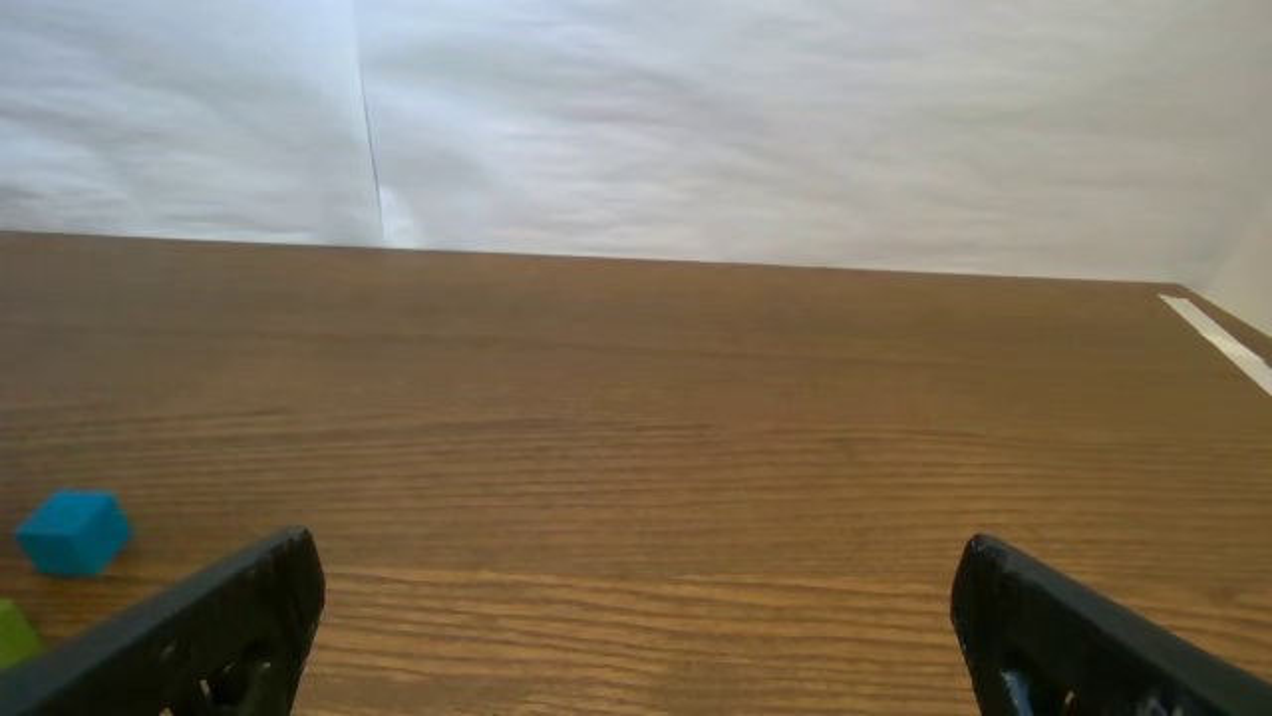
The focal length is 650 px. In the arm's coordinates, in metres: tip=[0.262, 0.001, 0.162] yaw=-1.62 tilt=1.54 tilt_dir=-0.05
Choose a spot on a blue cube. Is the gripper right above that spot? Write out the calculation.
Blue cube: pixel (74, 532)
Spot straight below the gripper: below the image
Offset right in the image ≈ -0.247 m
Offset up in the image ≈ 0.137 m
Image right, in the arm's axes = (cos(yaw), sin(yaw)) = (cos(-1.62), sin(-1.62)) = (-0.049, -0.999)
Image up, in the arm's axes = (-sin(yaw), cos(yaw)) = (0.999, -0.049)
Move = offset right × image right + offset up × image up = -0.247 × (-0.049, -0.999) + 0.137 × (0.999, -0.049) = (0.149, 0.240) m
Goal = tip + move = (0.262, 0.001) + (0.149, 0.240) = (0.411, 0.241) m
Length of the move = √(0.149² + 0.240²) = 0.282 m
Lined up (within 0.02 m)? 0.282 ≥ 0.02, so no
